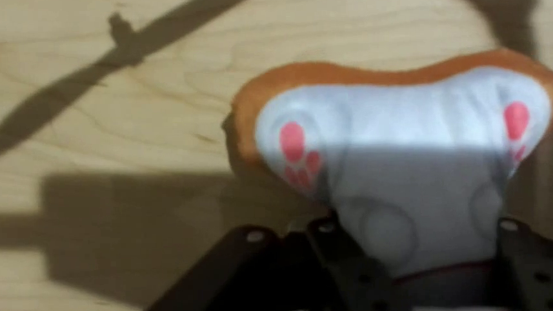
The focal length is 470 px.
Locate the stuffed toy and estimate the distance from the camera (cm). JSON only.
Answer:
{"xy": [410, 168], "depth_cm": 13.1}

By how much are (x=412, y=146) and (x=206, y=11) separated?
0.088m

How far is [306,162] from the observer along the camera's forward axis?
137mm

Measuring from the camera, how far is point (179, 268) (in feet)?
0.658

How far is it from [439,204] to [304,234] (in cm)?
3.9

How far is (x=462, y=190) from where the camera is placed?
0.424 ft

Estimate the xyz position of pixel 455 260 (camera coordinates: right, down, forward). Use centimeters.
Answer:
(4.8, 2.8, 12.3)

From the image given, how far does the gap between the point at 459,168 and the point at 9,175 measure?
17.1cm

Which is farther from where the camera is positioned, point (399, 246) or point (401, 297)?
point (399, 246)

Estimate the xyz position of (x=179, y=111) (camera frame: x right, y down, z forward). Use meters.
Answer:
(-0.036, -0.017, 0.181)

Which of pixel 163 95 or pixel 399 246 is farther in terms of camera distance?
pixel 163 95

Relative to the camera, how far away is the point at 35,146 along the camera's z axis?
19.2 centimetres

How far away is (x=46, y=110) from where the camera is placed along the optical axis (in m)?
0.187

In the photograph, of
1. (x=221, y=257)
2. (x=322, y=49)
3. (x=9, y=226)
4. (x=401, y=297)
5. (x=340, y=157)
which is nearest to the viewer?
(x=401, y=297)

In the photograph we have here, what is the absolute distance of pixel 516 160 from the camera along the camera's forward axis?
137 millimetres

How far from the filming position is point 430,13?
0.161 meters

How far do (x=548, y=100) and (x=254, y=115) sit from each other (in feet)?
0.293

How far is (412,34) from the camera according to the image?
6.44 inches
